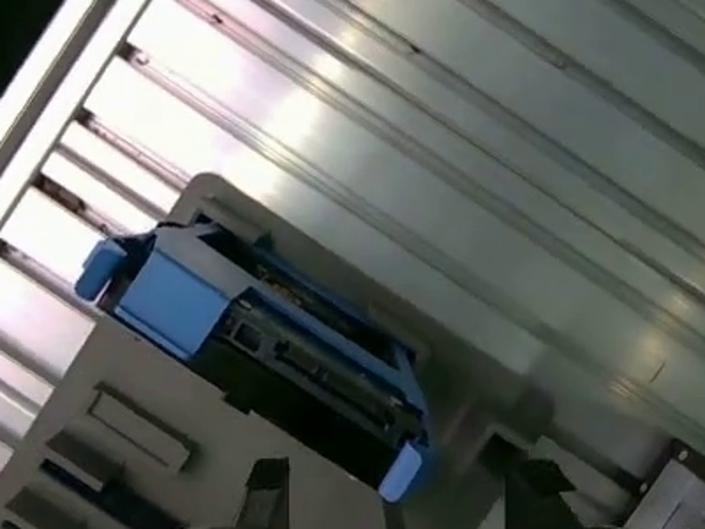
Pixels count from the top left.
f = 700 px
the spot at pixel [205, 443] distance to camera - 358 mm.
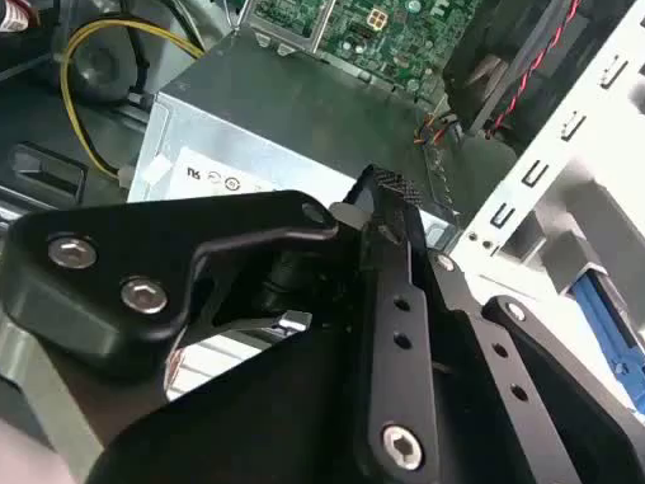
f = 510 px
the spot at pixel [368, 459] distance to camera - 60 mm.
